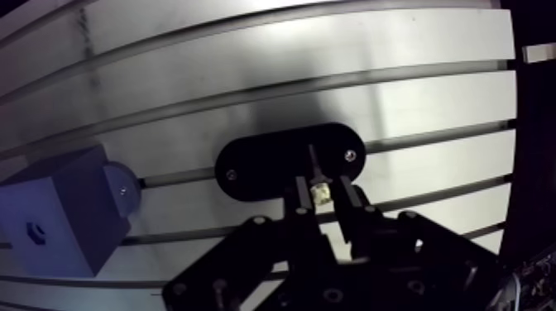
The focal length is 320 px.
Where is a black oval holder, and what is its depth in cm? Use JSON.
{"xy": [273, 163], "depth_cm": 21.0}
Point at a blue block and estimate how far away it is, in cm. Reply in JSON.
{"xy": [57, 217], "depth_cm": 16.6}
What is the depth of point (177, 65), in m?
0.204
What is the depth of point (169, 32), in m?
0.198
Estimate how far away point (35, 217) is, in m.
0.168
